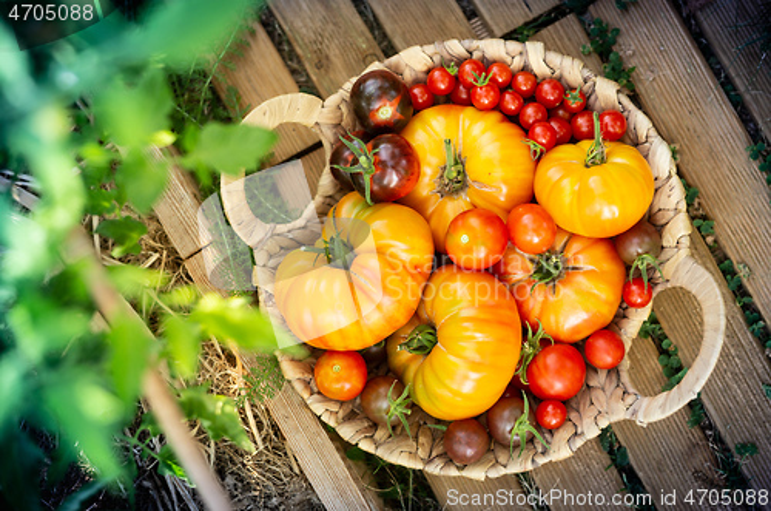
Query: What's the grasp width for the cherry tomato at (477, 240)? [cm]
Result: 4.1 cm.
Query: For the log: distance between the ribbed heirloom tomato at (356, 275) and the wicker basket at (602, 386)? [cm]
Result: 18.5 cm.
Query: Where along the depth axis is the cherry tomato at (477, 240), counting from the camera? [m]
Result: 0.492 m.
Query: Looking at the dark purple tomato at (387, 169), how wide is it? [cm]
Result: 4.7 cm.
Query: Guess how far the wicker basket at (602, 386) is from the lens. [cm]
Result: 52.6 cm.
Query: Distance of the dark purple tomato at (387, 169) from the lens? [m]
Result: 0.500 m.
